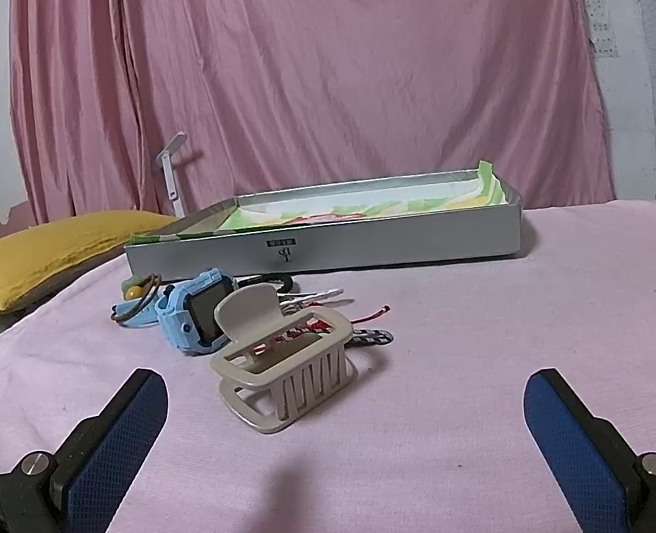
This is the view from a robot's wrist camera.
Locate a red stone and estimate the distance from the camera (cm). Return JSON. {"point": null, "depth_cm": null}
Point to a pink cloth, then give the depth in cm. Return JSON. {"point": [545, 339], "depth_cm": 17.6}
Compare the blue watch with point x=211, y=194: which one is closer to the camera? Return JSON. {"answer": "blue watch"}
